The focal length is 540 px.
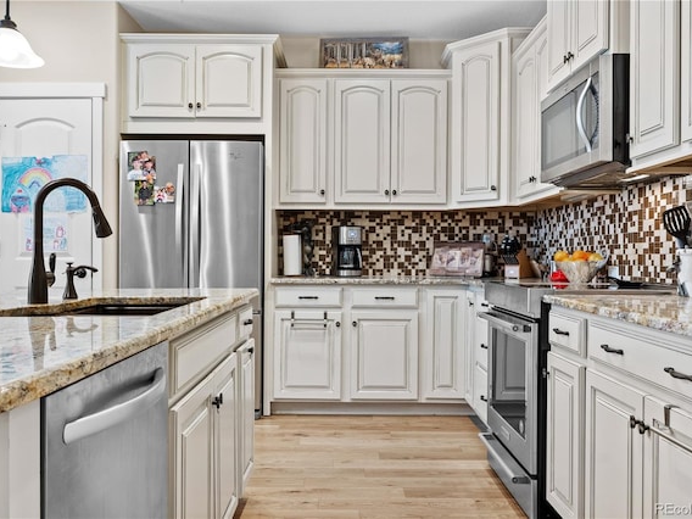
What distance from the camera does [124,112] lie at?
11.8ft

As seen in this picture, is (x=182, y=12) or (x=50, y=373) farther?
(x=182, y=12)

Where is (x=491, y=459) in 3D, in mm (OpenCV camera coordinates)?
(715, 983, 2659)

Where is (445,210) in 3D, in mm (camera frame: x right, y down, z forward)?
(713, -354, 3890)

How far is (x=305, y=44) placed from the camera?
419cm

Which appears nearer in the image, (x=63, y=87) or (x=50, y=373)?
(x=50, y=373)

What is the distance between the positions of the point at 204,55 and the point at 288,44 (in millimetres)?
839

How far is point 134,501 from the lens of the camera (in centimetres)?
106

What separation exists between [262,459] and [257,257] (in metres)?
1.26

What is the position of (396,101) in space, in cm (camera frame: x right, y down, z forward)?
(36, -112, 384)

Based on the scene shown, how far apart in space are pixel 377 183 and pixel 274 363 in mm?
1439

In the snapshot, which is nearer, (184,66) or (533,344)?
(533,344)

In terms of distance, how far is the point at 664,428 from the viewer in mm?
1335

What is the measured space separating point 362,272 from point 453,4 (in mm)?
1965

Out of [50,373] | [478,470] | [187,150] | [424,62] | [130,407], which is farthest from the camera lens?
[424,62]

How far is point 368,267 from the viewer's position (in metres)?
4.19

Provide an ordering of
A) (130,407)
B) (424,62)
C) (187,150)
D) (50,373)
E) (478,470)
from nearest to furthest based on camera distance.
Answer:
(50,373) < (130,407) < (478,470) < (187,150) < (424,62)

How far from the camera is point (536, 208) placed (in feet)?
13.0

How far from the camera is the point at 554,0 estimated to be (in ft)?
8.62

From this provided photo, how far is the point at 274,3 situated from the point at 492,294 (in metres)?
2.37

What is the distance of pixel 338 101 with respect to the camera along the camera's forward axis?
383cm

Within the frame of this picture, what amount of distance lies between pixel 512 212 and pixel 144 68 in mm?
2819

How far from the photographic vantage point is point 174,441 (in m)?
1.29
